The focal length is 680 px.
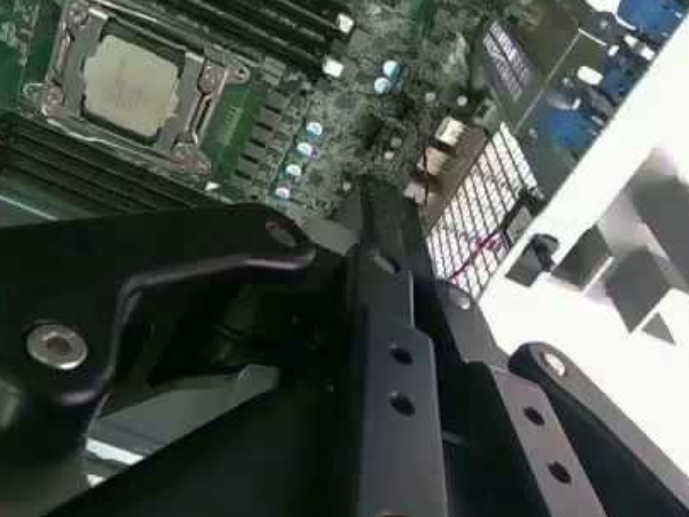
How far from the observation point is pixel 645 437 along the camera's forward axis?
0.109 m

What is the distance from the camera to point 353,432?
0.252 feet

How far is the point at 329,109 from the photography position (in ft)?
1.136

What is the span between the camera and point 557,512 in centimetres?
7.7

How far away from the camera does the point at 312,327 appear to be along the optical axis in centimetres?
11.7

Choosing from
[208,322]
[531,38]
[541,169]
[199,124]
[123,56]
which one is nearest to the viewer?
[208,322]

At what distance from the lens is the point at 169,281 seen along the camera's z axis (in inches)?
3.73

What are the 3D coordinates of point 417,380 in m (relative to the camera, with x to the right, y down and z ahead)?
(0.010, 0.016, 0.092)

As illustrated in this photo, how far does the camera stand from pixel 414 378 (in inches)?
3.62

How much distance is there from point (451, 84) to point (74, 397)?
0.298 m

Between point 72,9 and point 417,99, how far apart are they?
17.3 centimetres

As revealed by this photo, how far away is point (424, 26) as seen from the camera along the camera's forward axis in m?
0.323

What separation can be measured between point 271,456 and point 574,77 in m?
0.187

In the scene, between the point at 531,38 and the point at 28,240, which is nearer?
the point at 28,240

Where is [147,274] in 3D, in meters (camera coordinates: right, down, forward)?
(-0.027, 0.002, 0.091)

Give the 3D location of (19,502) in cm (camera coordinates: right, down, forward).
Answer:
(-3.3, 2.5, 6.7)

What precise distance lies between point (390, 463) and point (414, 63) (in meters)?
0.286

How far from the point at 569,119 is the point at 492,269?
0.055m

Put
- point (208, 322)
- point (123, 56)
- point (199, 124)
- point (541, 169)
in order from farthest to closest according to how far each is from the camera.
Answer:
point (199, 124)
point (123, 56)
point (541, 169)
point (208, 322)

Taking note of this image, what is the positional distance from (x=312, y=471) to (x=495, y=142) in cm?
24.9

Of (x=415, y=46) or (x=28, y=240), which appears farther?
(x=415, y=46)

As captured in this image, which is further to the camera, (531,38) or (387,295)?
(531,38)

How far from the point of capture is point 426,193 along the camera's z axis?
13.44 inches
